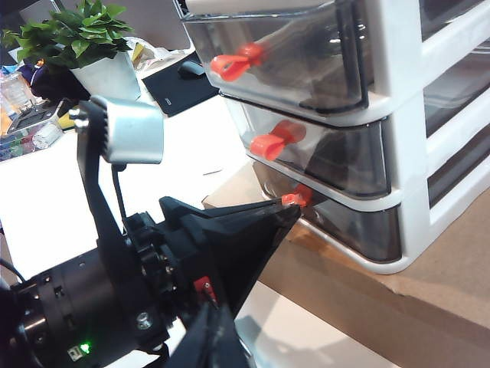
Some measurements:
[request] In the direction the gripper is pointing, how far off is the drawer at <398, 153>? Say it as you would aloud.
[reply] Eight centimetres.
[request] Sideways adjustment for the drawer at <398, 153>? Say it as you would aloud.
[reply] Right: seven centimetres.
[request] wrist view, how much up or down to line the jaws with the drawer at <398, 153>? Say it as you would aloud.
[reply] Up: one centimetre.
